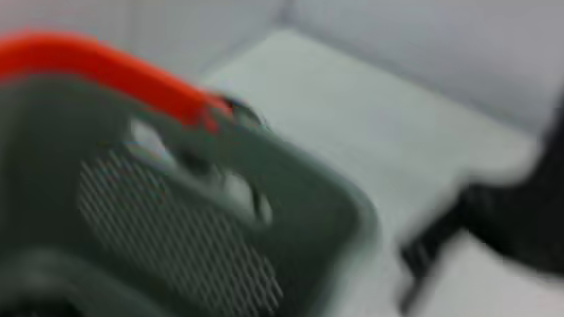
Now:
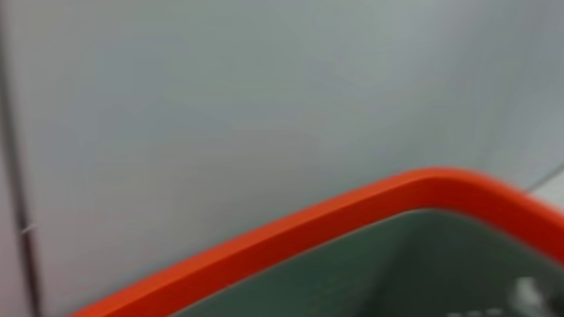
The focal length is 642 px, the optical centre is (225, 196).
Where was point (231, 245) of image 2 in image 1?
out of view
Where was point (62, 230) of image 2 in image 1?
out of view
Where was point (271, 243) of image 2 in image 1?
out of view
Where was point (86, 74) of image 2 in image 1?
out of view
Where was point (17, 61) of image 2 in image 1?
out of view
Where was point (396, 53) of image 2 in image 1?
out of view
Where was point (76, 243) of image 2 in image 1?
out of view
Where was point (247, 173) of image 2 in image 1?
out of view
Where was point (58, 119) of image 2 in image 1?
out of view
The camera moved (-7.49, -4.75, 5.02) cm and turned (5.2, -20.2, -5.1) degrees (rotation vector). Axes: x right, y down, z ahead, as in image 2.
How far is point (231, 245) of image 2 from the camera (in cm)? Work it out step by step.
In image 1: out of view, so can't triangulate
Depth by eye ≈ 33.7 cm
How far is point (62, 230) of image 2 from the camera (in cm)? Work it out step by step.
In image 1: out of view, so can't triangulate
Depth by eye ≈ 30.2 cm
